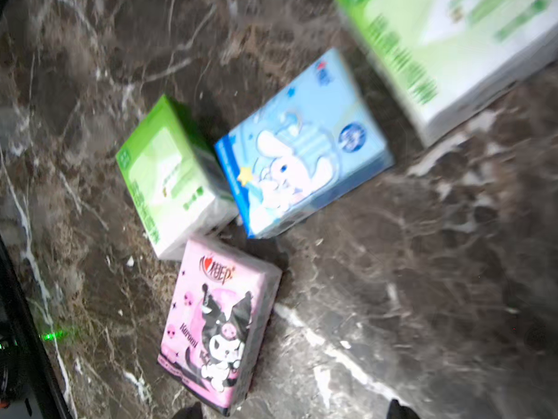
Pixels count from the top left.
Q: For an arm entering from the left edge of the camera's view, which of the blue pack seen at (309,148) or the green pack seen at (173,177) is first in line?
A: the green pack
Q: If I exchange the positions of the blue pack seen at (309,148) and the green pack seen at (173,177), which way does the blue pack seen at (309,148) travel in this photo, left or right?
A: left
